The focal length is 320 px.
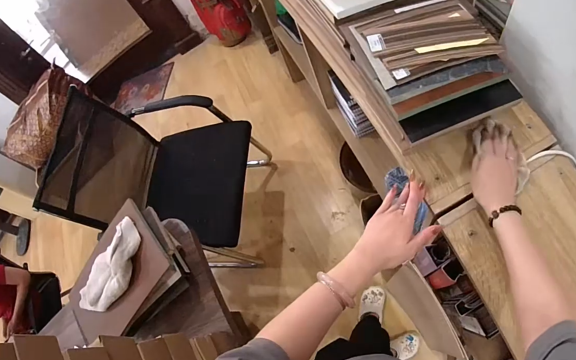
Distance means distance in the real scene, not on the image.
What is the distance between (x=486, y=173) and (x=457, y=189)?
5.8 cm

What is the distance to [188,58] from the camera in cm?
230.5

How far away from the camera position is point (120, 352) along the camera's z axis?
34.6 centimetres

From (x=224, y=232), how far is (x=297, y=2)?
72.2 cm

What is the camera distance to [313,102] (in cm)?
170.1

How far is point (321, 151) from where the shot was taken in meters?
1.615

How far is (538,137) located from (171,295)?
84.3cm

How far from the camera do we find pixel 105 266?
0.637 m

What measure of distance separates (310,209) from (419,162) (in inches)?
41.47

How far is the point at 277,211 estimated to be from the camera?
1.573 m

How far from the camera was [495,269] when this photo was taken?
1.309ft

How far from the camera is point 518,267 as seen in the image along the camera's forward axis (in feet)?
1.043

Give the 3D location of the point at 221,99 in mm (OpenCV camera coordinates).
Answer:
(-445, -524, 2010)

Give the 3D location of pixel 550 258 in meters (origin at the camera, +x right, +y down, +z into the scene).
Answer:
(0.421, 0.118, 0.374)

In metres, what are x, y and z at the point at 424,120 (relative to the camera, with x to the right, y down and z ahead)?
(0.207, -0.097, 0.456)

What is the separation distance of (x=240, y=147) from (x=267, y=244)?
60.1cm

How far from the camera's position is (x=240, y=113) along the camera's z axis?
1.930 meters
